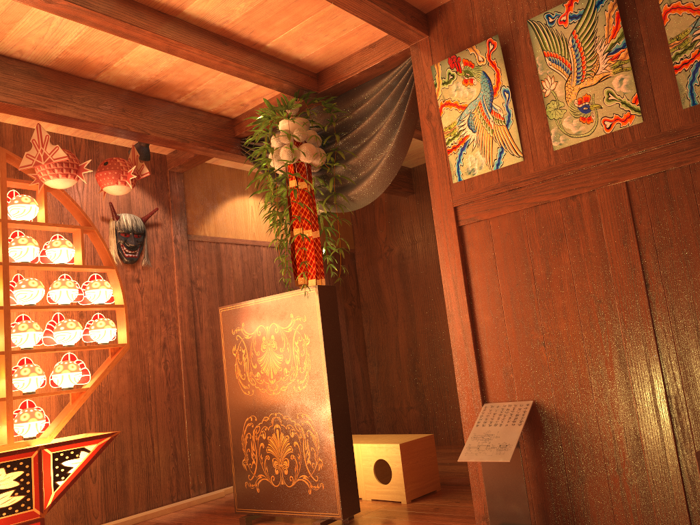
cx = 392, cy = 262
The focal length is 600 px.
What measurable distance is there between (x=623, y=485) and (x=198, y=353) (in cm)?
313

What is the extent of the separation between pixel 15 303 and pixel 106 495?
55.7 inches

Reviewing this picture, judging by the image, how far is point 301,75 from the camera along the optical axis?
3.49 meters

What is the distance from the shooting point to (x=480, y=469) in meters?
2.79

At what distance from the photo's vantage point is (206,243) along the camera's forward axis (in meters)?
4.70

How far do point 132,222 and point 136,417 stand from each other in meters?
1.31

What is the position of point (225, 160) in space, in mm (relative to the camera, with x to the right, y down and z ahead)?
(-1344, -817, 4861)

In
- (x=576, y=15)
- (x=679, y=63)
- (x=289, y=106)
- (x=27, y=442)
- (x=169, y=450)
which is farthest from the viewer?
(x=169, y=450)

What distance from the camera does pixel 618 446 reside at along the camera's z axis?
244cm

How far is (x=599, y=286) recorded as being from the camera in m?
2.51

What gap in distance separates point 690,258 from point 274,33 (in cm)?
224

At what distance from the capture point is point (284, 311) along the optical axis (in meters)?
3.34

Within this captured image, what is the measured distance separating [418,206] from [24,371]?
137 inches

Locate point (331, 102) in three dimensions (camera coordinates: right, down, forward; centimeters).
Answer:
(-37, -97, 367)

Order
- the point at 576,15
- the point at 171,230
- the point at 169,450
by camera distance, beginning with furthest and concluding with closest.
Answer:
the point at 171,230
the point at 169,450
the point at 576,15

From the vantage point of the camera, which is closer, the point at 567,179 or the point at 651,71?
the point at 651,71

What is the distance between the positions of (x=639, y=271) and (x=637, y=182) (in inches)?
14.1

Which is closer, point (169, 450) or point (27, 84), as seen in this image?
point (27, 84)

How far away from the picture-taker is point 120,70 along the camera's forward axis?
10.8 ft

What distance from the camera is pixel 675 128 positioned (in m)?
2.33

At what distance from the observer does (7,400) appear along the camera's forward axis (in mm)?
2893

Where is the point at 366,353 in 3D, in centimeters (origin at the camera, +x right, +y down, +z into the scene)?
(-25, 89, 590)

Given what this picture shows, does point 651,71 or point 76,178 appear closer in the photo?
point 651,71
